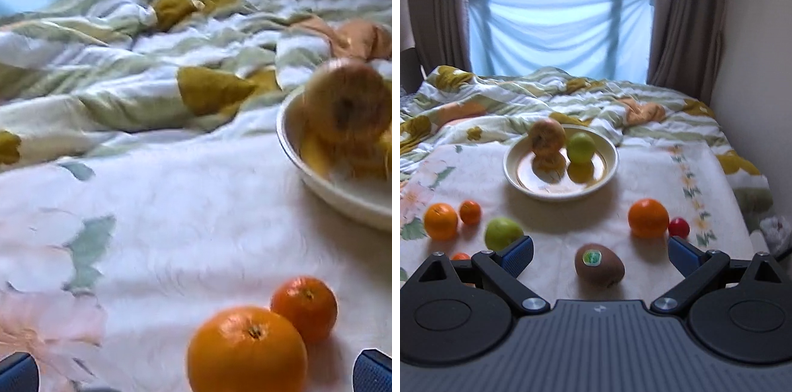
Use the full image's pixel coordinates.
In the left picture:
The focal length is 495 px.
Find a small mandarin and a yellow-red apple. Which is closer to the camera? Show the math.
Small mandarin: pixel (304, 308), depth ≈ 24.9 cm
Yellow-red apple: pixel (347, 106), depth ≈ 34.1 cm
Compare the depths: 24.9 < 34.1
Answer: small mandarin
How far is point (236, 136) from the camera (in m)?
0.661
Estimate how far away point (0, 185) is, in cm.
37.5
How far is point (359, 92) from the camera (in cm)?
33.6
